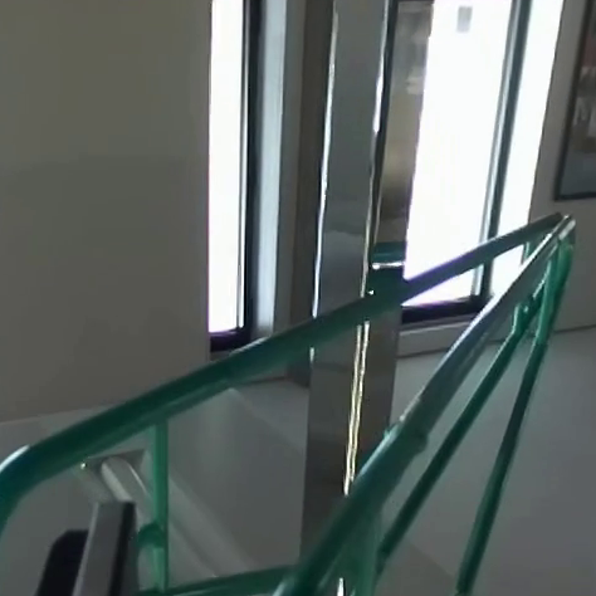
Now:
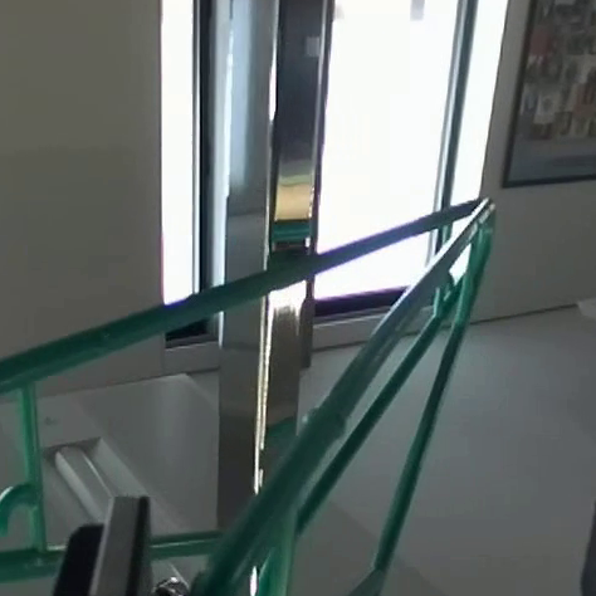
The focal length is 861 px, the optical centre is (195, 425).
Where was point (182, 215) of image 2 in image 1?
[228, 228]
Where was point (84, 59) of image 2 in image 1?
[134, 73]
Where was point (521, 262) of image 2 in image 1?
[572, 276]
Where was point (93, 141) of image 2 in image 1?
[141, 154]
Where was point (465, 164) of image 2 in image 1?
[515, 176]
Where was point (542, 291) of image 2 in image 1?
[593, 305]
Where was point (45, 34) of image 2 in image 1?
[96, 49]
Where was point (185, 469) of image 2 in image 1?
[231, 482]
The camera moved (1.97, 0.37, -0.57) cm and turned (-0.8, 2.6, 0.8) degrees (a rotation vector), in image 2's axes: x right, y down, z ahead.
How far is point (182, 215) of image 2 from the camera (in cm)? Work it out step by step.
Match in image 1: (228, 228)
Lens distortion: small
Without the rotation = (228, 228) rotated by (0.8, -2.6, -0.8) degrees = (186, 215)
Shift in x = 186 - 182 = 4 px, too small to triangulate
Depth by eye ≈ 405.5 cm
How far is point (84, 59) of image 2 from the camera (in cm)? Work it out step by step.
Match in image 1: (134, 73)
Lens distortion: small
Without the rotation = (134, 73) rotated by (0.8, -2.6, -0.8) degrees = (89, 58)
Shift in x = 89 - 84 = 5 px, too small to triangulate
Depth by eye ≈ 332.2 cm
